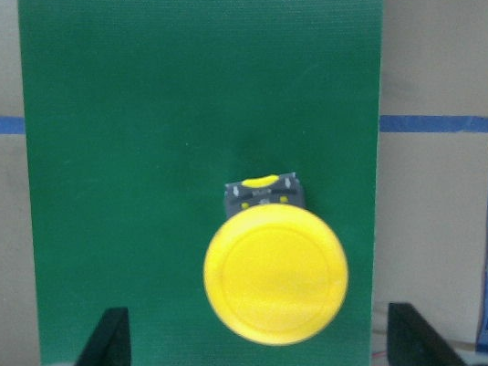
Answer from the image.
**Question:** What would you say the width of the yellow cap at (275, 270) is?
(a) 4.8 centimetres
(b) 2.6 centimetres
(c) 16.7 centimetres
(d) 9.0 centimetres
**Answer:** a

